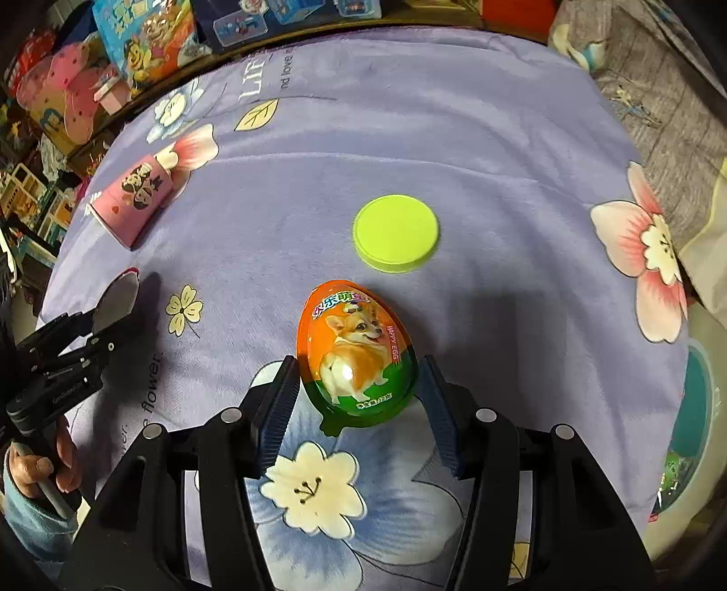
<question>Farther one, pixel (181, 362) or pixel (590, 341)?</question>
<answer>pixel (181, 362)</answer>
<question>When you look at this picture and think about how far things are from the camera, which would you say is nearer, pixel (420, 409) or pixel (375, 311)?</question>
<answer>pixel (375, 311)</answer>
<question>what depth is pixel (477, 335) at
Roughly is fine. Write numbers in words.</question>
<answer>one hundred fifty-two millimetres</answer>
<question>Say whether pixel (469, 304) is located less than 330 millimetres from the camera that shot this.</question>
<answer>yes</answer>
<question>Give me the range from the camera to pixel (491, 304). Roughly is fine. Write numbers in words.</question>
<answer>one hundred fifty-six millimetres</answer>
